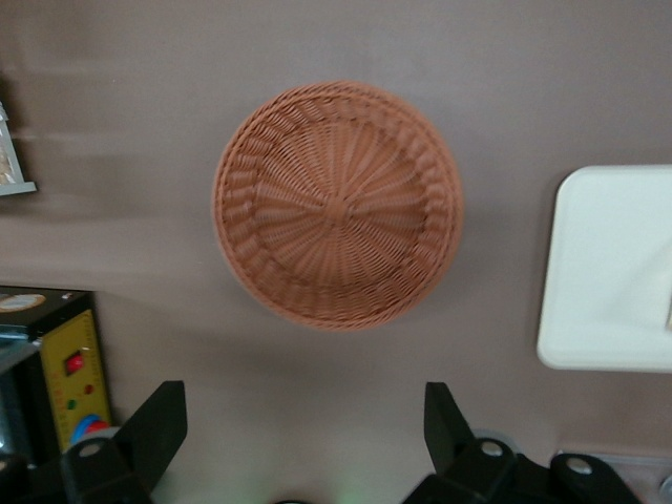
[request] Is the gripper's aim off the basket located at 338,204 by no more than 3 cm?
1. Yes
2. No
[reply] 2
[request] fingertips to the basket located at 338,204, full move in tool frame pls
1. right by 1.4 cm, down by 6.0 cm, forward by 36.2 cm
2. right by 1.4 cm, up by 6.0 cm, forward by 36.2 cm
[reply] 2
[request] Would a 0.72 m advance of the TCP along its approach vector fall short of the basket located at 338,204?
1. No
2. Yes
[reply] 1
